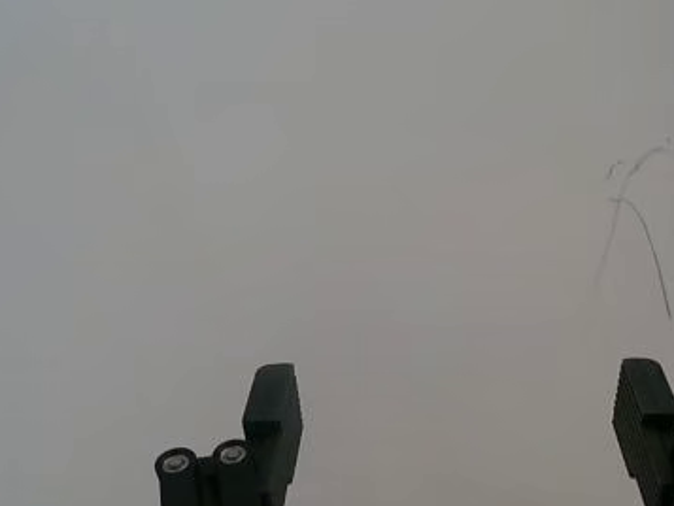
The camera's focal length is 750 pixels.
**Question:** Say the depth of point column 531, row 455. I need it in metres.
**Answer:** around 0.501 m

**Question:** How far is point column 488, row 136 located from point column 548, row 99 (metres)?
**Answer:** around 0.076 m

**Question:** How far does point column 461, row 29 lie from the point of view of this shot (metres)?
**Answer:** around 0.560 m

**Question:** How far does the camera sit from point column 138, row 386 (metres)?
**Answer:** around 0.407 m

